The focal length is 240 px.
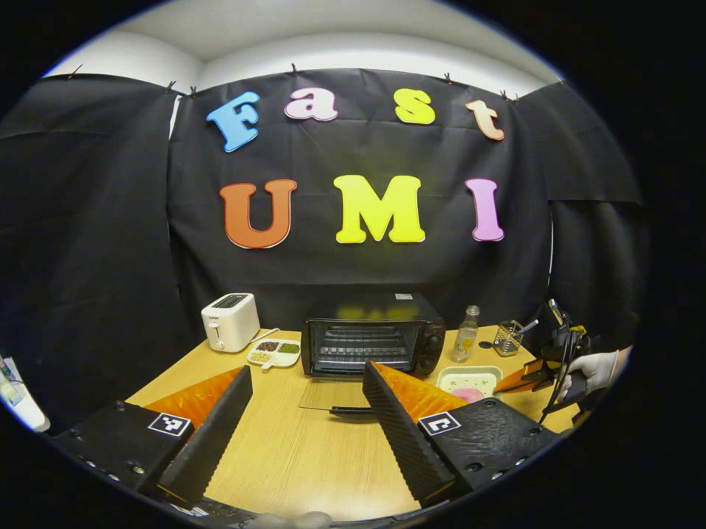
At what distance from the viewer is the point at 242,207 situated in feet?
2.487

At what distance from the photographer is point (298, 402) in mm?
411

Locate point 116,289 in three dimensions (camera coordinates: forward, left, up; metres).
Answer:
(0.460, 0.746, -0.086)

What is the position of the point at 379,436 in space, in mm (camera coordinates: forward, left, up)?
(318, -68, -349)

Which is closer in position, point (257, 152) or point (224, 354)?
point (224, 354)

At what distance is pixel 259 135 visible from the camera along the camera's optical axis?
28.90 inches

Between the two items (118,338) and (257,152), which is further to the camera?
(257,152)

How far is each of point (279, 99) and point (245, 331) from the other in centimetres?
102.6

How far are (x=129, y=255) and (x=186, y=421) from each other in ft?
2.680

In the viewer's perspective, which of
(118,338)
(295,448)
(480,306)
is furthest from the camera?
(480,306)

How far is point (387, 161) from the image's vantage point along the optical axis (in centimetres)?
78.6

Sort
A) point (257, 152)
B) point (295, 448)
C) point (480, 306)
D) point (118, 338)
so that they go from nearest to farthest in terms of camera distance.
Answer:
1. point (295, 448)
2. point (118, 338)
3. point (257, 152)
4. point (480, 306)

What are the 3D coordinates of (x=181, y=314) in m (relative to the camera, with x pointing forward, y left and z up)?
(0.738, 0.679, -0.232)

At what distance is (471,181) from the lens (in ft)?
2.593

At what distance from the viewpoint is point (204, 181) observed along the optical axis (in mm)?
706

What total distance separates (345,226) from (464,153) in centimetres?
61.0

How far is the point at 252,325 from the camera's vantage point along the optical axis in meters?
0.687

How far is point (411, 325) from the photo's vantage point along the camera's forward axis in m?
0.473

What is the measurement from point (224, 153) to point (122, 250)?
569 millimetres

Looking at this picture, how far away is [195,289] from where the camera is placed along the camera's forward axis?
30.84 inches

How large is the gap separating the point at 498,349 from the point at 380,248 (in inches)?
21.79

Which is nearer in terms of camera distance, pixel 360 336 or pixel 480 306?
pixel 360 336

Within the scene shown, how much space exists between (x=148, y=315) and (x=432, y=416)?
921 millimetres
